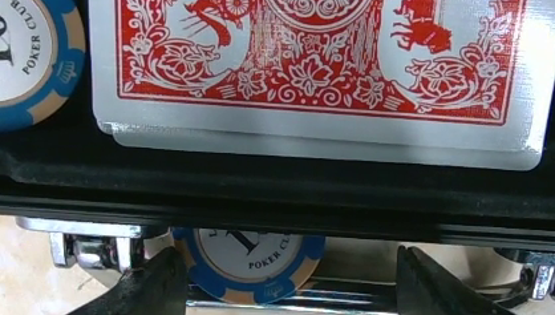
- Where along the depth axis is pixel (x=282, y=36), counting from the camera, in mm? Return JSON.
- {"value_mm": 111}
- Can you tell if pixel (x=453, y=239) is more than 200 mm away from the camera? Return JSON.
- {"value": false}
- Let me check the distance from pixel (x=453, y=239) to pixel (x=68, y=186). Measure in mm. Return JSON.
- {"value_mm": 78}
- Determine the distance from pixel (x=384, y=116) to pixel (x=537, y=254). Measure in mm. Return JSON.
- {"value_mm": 41}
- Tell me the distance from the camera to pixel (x=537, y=254). Measure in mm. Return JSON.
- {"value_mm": 112}
- Tell me the distance from the viewpoint to pixel (x=68, y=186). Measure in mm. Return JSON.
- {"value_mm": 119}
